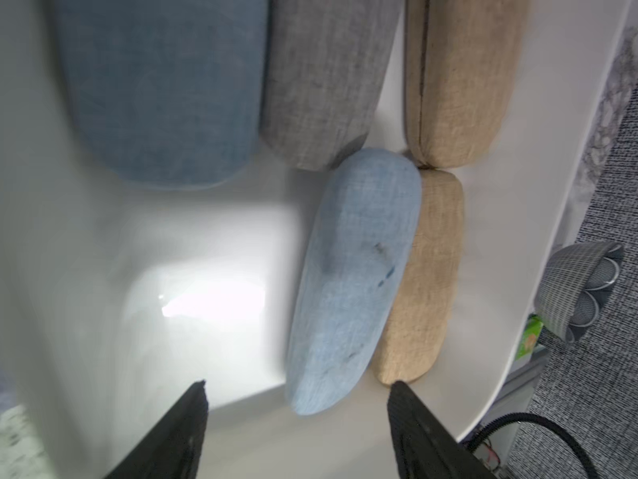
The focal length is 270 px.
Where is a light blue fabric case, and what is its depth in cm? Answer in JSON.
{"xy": [365, 225], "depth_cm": 12.3}
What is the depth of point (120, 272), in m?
0.115
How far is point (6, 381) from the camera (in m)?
0.090
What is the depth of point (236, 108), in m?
0.089
